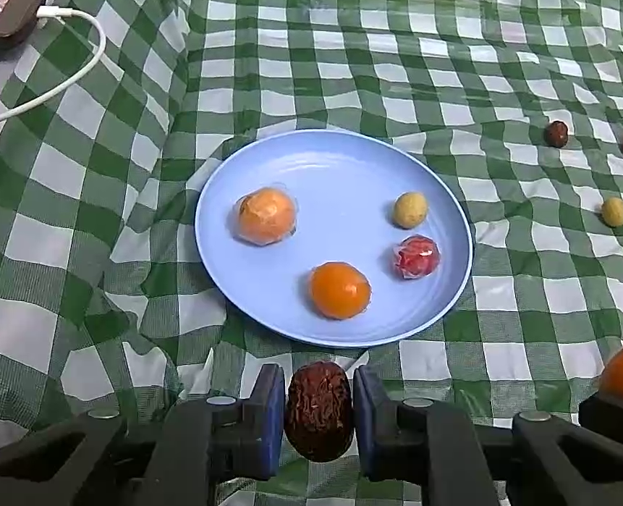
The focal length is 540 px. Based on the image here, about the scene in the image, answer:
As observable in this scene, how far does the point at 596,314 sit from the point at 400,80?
308mm

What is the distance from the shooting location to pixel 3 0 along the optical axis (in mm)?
280

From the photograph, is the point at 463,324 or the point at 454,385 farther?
the point at 463,324

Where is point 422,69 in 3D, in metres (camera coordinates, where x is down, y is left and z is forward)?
(-0.202, -0.121, 0.558)

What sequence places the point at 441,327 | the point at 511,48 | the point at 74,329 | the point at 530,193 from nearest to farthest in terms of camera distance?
the point at 74,329 < the point at 441,327 < the point at 530,193 < the point at 511,48

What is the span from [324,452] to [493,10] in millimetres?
661

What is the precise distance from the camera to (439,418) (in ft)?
0.314

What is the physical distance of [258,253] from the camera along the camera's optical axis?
1.252 ft

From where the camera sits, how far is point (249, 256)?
14.92 inches

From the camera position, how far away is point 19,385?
19.3 centimetres

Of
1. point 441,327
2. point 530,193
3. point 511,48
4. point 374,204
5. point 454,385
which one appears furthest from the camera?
point 511,48

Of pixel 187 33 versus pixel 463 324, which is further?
pixel 187 33

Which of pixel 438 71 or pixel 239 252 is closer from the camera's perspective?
pixel 239 252

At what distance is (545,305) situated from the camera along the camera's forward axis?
38.7 cm

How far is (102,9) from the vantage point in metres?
0.380

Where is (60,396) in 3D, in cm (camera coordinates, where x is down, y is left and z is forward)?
(6.5, 11.3, 21.8)

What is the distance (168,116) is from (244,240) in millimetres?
129

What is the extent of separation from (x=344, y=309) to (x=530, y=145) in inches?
11.52

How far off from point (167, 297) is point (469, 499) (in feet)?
1.023

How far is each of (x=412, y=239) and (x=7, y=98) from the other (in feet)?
0.933

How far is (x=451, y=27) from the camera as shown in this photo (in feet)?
2.034

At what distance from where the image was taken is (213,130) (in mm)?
462

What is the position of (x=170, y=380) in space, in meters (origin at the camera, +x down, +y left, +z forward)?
(0.074, 0.082, 0.300)
